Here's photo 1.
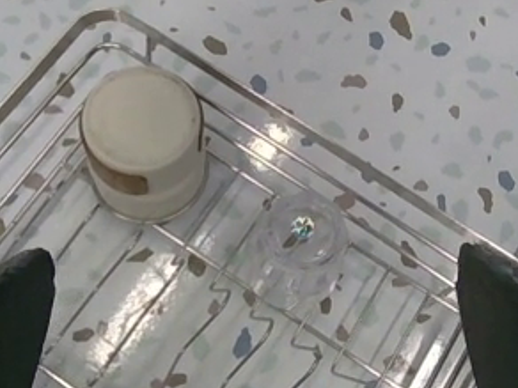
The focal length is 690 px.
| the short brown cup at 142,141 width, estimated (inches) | 2.6 |
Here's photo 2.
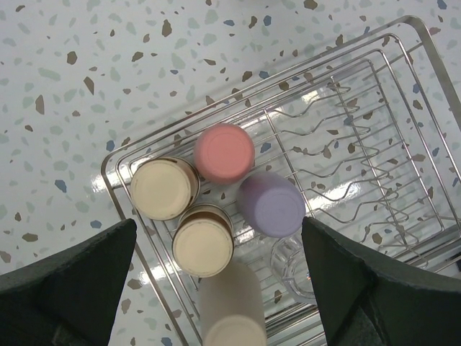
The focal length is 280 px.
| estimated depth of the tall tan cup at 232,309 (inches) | 10.6 |
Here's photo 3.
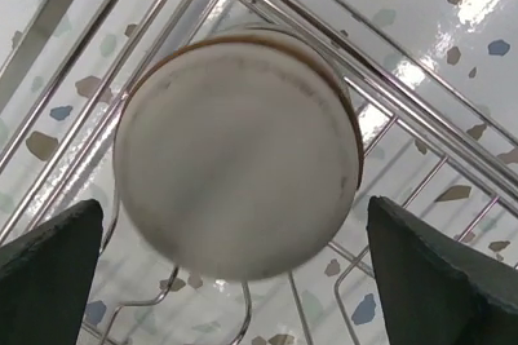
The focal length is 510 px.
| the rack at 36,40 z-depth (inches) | 5.1 |
